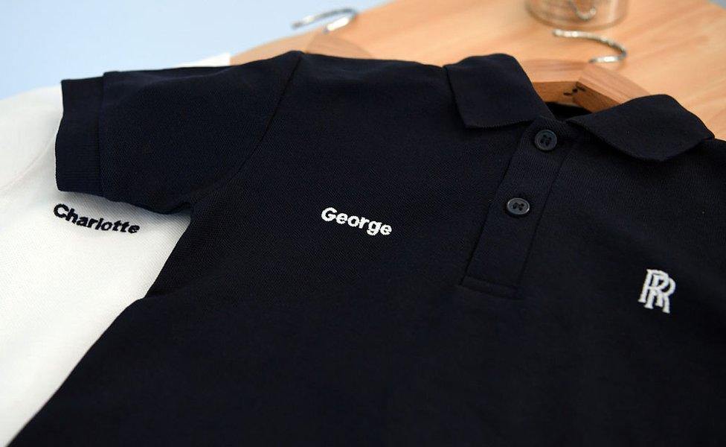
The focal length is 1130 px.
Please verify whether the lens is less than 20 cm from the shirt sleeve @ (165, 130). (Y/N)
N
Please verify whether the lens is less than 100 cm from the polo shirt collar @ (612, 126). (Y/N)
Y
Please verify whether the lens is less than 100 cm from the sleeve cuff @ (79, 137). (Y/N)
Y
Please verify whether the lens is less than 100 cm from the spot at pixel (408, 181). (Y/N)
Y
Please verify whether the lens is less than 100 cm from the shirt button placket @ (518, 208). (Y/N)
Y
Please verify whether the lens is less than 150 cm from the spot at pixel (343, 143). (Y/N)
Y
